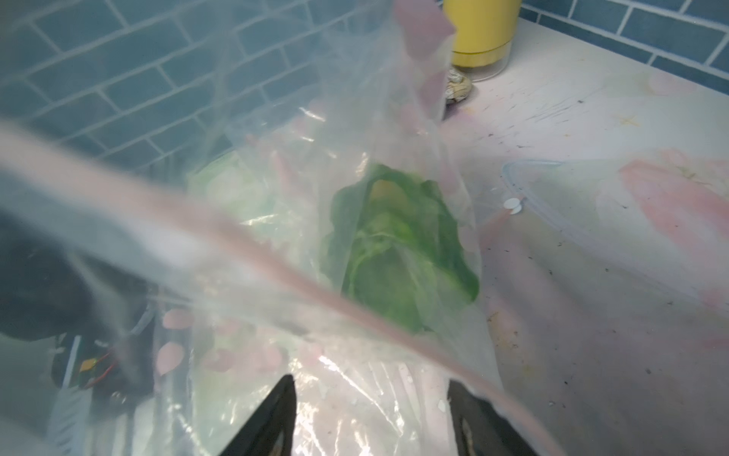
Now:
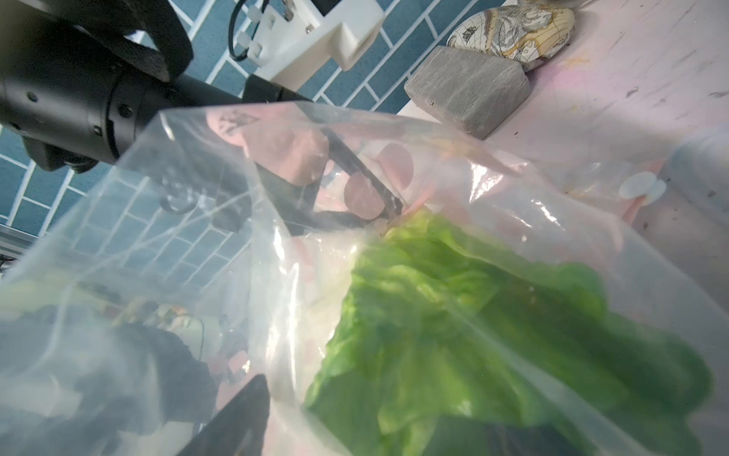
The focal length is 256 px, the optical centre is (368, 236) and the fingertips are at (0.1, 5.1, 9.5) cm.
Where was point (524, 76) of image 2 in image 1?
[445, 106]
